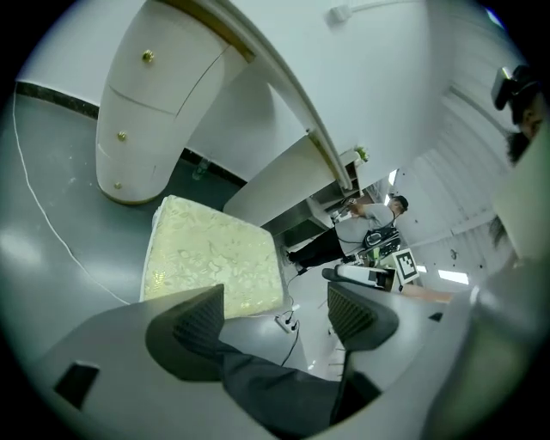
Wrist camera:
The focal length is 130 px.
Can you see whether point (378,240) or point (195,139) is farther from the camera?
Point (378,240)
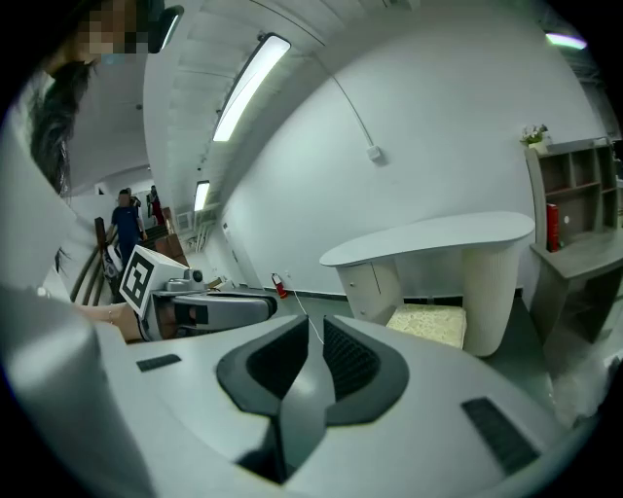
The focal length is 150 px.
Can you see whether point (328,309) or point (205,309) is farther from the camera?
Point (328,309)
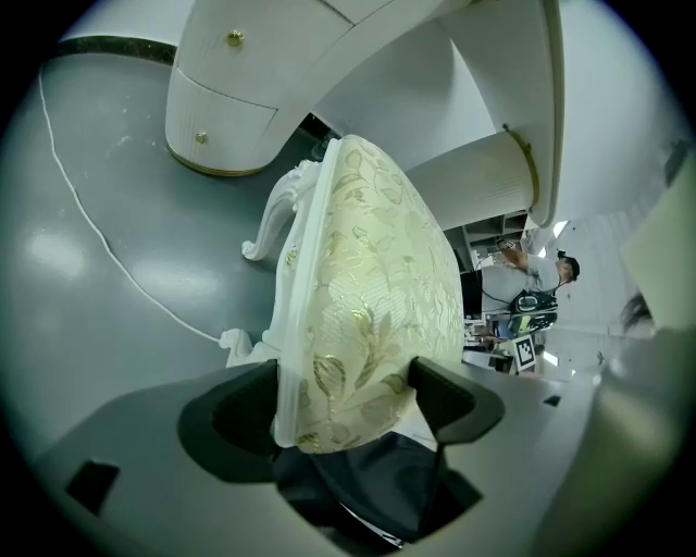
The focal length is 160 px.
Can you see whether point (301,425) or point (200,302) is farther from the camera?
Point (200,302)
